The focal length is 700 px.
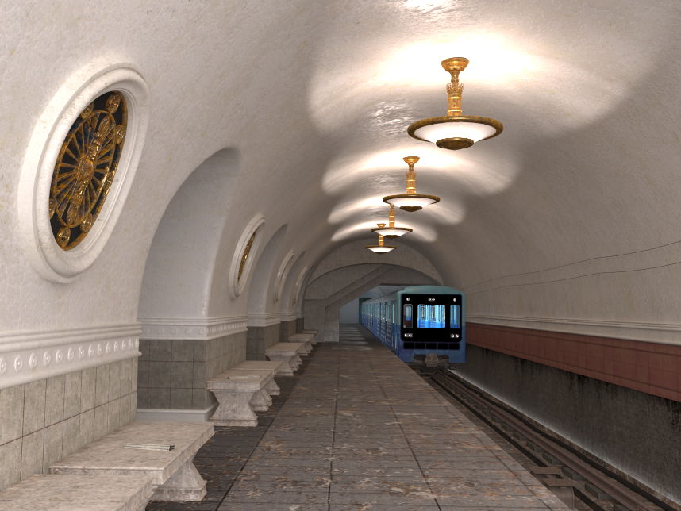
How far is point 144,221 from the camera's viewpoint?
509cm

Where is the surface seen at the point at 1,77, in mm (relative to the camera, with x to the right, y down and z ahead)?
(-1328, -699, 2752)

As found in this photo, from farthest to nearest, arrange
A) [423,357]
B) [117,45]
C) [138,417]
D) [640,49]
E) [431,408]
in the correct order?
[423,357] → [431,408] → [138,417] → [640,49] → [117,45]

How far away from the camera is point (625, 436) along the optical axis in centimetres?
1027

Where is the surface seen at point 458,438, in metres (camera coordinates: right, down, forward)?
(1.25, 1.93, 7.46)

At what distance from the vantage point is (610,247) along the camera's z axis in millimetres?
10082

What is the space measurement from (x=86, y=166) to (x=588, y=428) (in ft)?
34.0

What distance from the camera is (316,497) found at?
5.04 m

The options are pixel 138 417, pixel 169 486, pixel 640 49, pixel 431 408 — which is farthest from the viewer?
pixel 431 408

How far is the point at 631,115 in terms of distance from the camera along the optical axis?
7.35m

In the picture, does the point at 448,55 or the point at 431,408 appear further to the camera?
the point at 431,408

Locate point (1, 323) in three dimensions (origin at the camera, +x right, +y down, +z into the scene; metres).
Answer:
(-1.54, 0.31, 3.19)

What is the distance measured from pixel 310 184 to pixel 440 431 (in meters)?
5.01

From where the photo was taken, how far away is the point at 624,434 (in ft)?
33.9

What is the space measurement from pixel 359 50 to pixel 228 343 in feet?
15.0

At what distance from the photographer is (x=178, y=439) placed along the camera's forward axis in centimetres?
447

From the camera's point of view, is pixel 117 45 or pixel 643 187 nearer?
pixel 117 45

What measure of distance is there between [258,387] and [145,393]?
50.0 inches

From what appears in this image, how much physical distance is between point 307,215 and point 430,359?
374 inches

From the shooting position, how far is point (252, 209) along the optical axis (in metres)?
9.02

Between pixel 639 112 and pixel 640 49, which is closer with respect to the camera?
pixel 640 49

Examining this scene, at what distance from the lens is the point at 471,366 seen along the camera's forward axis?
22.6 m

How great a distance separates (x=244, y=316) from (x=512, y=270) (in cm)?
730
